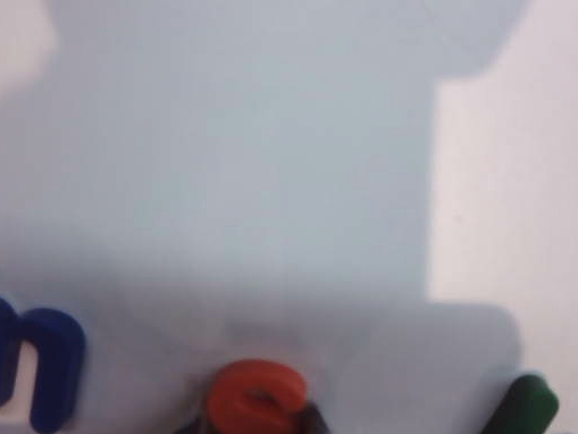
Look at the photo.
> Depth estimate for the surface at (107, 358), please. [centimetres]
Estimated at 10.4 centimetres.
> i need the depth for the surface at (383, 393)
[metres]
About 0.102 metres from the camera.
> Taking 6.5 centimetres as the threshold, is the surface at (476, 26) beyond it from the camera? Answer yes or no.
Yes.
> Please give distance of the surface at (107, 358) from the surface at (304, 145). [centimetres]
About 5.8 centimetres.
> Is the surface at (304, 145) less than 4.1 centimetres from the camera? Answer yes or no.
No.
